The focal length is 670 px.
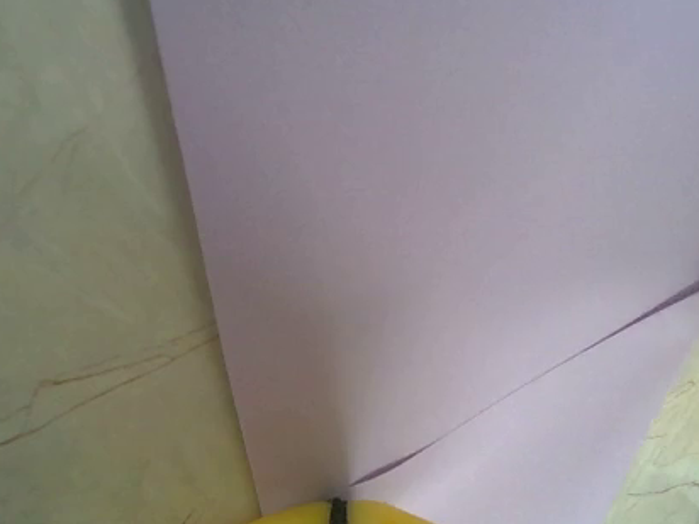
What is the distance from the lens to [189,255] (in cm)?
6.5

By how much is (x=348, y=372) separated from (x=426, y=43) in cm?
3.9

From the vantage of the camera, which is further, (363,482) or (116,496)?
(363,482)

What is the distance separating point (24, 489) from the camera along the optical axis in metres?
0.065

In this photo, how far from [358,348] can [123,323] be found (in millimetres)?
30

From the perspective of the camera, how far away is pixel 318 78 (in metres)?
0.066

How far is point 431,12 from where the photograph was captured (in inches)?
2.75

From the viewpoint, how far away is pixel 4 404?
0.061m

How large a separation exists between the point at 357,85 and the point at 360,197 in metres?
0.012

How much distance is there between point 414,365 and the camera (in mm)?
89

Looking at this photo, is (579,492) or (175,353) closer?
(175,353)

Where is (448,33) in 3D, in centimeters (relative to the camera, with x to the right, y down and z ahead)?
(1.0, -2.4, 7.2)

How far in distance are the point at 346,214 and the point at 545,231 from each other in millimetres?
33

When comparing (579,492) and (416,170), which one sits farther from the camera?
(579,492)

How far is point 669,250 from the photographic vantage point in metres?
0.111

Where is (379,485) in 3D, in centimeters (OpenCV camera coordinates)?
(0.4, 3.2, 9.4)

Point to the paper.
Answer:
(477, 165)

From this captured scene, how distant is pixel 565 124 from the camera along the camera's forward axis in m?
0.087
